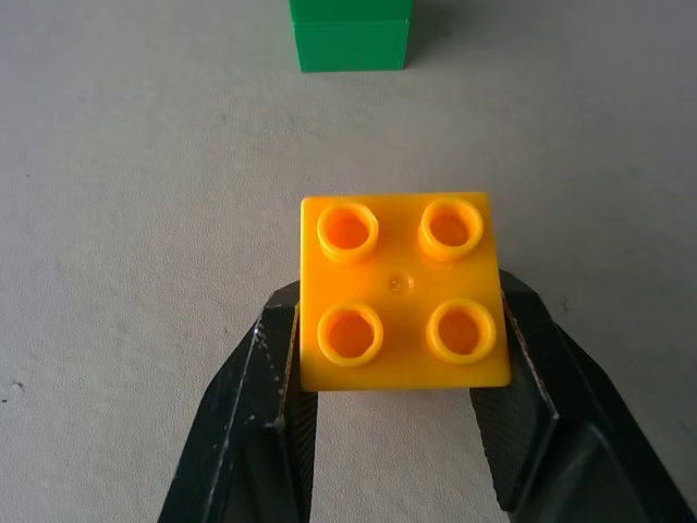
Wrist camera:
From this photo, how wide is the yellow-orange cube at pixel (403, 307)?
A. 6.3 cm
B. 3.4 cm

B

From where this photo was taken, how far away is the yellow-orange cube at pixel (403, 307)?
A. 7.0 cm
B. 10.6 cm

A

